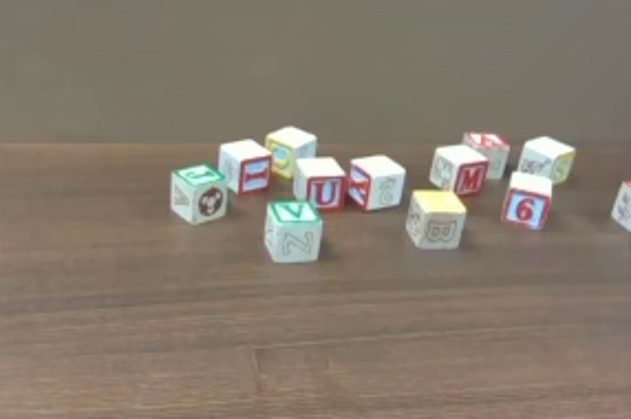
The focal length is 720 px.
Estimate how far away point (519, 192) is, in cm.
52.4
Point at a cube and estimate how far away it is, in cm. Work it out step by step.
Position in the image: (378, 177)
Endpoints: (371, 211), (381, 155)
Apparent span = √((381 − 371)² + (211 − 155)²) = 57 px
True span ≈ 4.4 cm
Distance = focal length × true span ÷ apparent span = 720 × 4.4 ÷ 57 = 55.6 cm
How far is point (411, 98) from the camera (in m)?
0.646
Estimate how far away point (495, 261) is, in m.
0.489
